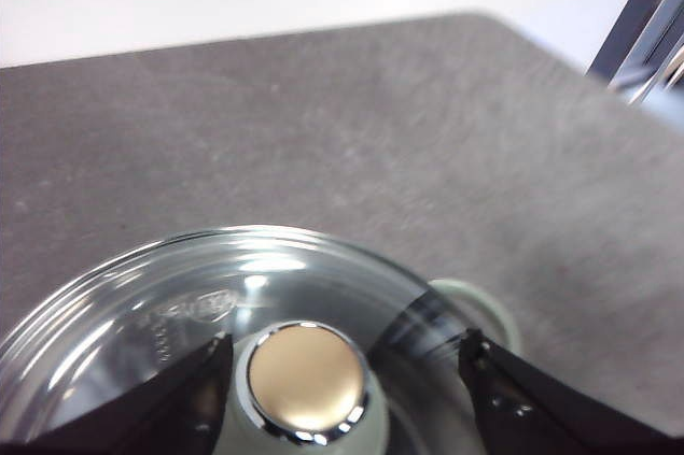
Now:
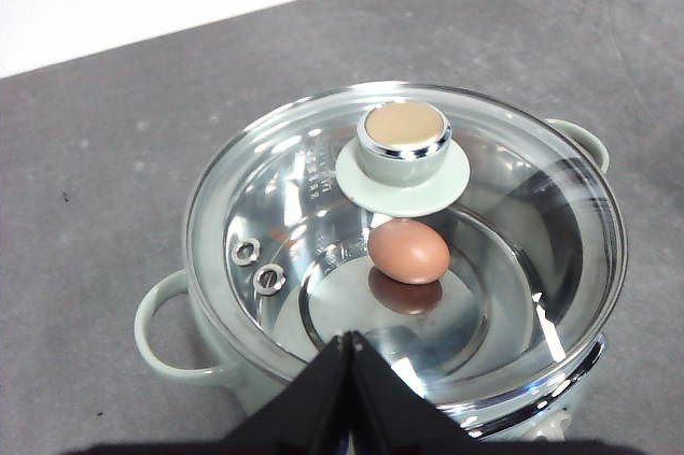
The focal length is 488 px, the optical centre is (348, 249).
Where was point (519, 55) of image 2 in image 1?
[391, 150]
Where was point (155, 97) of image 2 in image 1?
out of view
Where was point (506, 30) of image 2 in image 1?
[377, 120]
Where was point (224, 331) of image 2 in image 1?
out of view
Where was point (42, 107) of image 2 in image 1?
out of view
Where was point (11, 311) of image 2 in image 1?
out of view
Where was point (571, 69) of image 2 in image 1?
[440, 171]
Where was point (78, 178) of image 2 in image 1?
out of view
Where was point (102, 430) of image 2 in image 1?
out of view
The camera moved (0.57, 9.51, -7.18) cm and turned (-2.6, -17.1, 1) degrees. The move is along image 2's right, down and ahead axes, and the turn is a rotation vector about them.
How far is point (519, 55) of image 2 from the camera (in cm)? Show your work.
Same point in image 1: (391, 150)
Lens distortion: small
Without the rotation = (391, 150) rotated by (2.6, 17.1, -1) degrees = (546, 116)
Shift in y = 116 − 55 = 61 px
Pixels from centre = 116 − 249 = -133 px
Depth = (focal length × move down − pixels from centre × move ahead) / shift = (488 × 9.51 − (-133) × (-7.18)) / 61 = (4640.88 − 954.94) / 61 = 3685.94 / 61 = 60.4 cm
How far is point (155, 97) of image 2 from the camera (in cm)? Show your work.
Same point in image 1: out of view, so can't triangulate
Depth ≈ 60.2 cm
